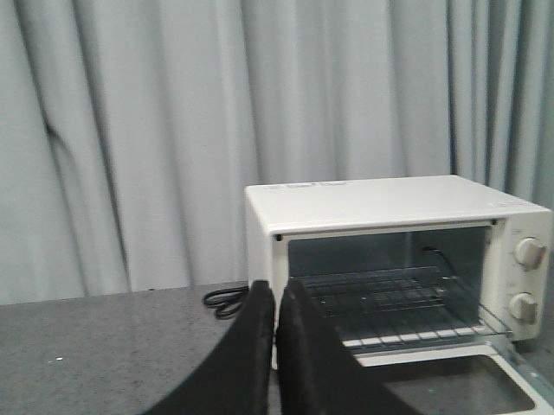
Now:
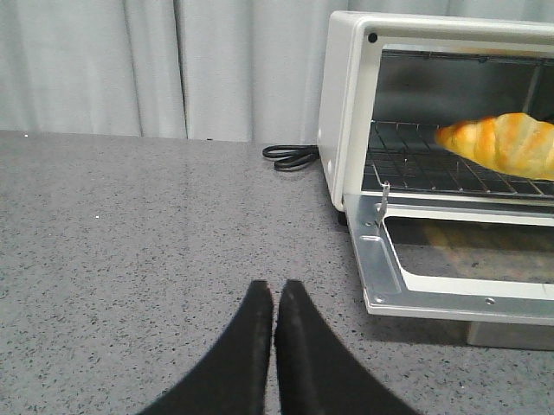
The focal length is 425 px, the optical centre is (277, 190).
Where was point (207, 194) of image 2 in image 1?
[158, 360]
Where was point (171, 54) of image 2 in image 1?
[111, 223]
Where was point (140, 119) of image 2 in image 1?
[84, 281]
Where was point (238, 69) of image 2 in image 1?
[172, 226]
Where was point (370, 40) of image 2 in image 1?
[278, 239]
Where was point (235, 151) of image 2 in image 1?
[177, 299]
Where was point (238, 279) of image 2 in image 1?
out of view
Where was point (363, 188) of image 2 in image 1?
hidden
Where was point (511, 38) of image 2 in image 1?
[375, 227]
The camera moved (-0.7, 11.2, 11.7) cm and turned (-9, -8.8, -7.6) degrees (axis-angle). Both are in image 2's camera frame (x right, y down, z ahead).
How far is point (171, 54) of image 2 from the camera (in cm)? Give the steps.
Same point in image 1: (111, 223)
Lens distortion: small
Corrected for the turn = (111, 223) rotated by (9, 8.8, 7.6) degrees = (184, 139)
Parallax in y = 139 − 54 = 85 px
Pixels from centre = 139 − 190 = -51 px
Depth = (focal length × move down − pixels from centre × move ahead) / parallax = (425 × 11.2 − (-51) × 11.7) / 85 = (4760 − (-596.7)) / 85 = 5356.7 / 85 = 63.0 cm
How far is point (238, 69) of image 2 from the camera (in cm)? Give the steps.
Same point in image 1: (172, 226)
Lens distortion: small
Corrected for the turn = (172, 226) rotated by (9, 8.8, 7.6) degrees = (240, 149)
Parallax in y = 149 − 69 = 80 px
Pixels from centre = 149 − 190 = -41 px
Depth = (focal length × move down − pixels from centre × move ahead) / parallax = (425 × 11.2 − (-41) × 11.7) / 80 = (4760 − (-479.7)) / 80 = 5239.7 / 80 = 65.5 cm
